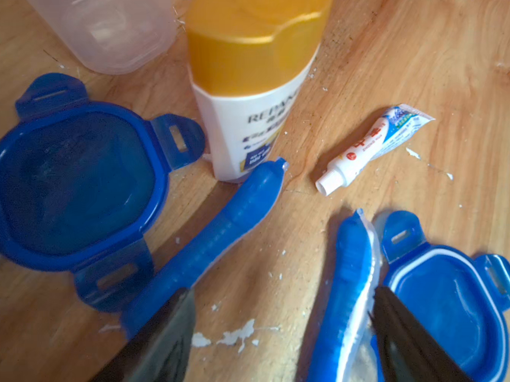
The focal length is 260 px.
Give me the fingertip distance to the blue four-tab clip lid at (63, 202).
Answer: Looks like 12.2 cm.
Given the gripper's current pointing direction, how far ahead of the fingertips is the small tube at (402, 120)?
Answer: Roughly 11.1 cm.
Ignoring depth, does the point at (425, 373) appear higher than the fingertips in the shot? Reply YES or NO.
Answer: NO.
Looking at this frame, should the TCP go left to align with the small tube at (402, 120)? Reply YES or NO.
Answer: NO.
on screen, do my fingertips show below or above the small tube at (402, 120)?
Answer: The fingertips appear below the small tube at (402, 120) in the picture.
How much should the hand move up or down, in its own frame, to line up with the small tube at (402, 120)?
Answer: Move 2.6 cm up.
